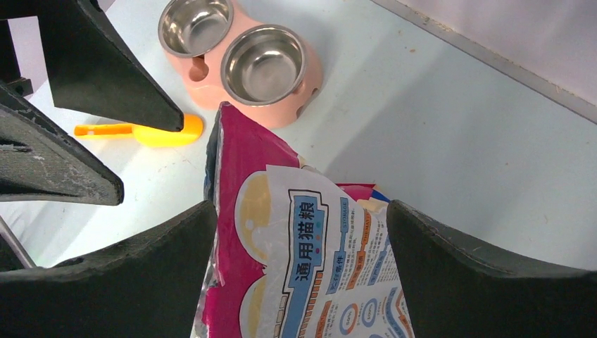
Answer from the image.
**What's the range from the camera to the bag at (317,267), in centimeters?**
19.8 cm

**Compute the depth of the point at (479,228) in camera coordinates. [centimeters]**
39.0 cm

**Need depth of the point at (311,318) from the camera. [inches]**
8.0 in

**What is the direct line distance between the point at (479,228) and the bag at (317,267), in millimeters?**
293 mm

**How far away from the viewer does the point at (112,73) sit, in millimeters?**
174 mm

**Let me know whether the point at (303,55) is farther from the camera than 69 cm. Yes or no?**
no

